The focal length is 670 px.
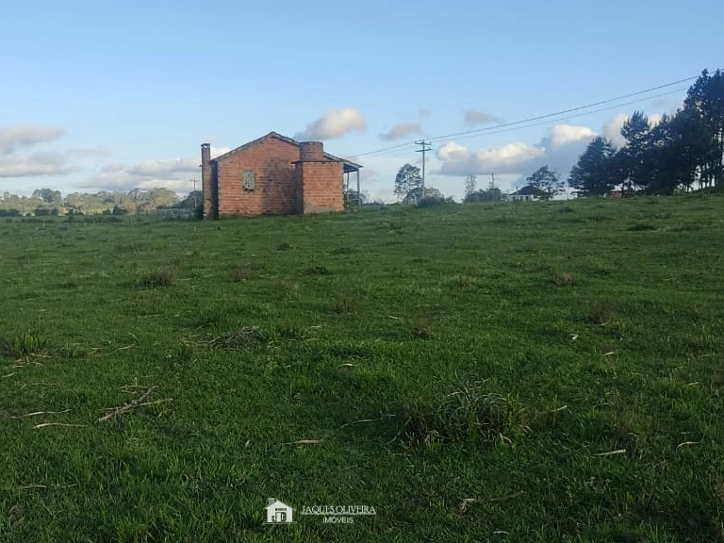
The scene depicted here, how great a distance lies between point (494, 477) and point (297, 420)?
173 centimetres

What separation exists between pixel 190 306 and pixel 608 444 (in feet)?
24.6

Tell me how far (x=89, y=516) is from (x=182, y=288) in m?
9.20

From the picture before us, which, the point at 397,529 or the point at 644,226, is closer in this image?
the point at 397,529

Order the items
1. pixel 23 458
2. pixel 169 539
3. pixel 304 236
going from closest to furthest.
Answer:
pixel 169 539
pixel 23 458
pixel 304 236

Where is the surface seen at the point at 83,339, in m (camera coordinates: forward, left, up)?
(8.29, 3.54, -0.87)

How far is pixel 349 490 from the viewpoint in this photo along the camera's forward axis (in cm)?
404

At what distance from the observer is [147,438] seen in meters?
4.87

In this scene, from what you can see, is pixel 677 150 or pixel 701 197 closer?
pixel 701 197

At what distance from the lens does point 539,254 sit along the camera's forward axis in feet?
55.1

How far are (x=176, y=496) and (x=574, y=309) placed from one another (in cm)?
692

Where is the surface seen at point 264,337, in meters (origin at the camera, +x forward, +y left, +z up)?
(7.92, 1.17, -0.78)

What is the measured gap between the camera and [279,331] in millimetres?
8232

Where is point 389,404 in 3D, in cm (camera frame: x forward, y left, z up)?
(553, -22, -110)

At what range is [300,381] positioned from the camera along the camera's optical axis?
20.3ft

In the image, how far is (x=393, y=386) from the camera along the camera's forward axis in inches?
236

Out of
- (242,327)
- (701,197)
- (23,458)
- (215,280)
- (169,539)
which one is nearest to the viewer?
(169,539)

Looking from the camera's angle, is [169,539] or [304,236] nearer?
[169,539]

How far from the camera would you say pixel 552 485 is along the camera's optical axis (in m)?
4.08

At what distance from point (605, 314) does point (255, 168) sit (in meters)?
38.6

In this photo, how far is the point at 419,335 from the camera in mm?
8060

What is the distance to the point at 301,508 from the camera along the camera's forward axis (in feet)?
12.6

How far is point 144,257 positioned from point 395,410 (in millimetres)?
15907
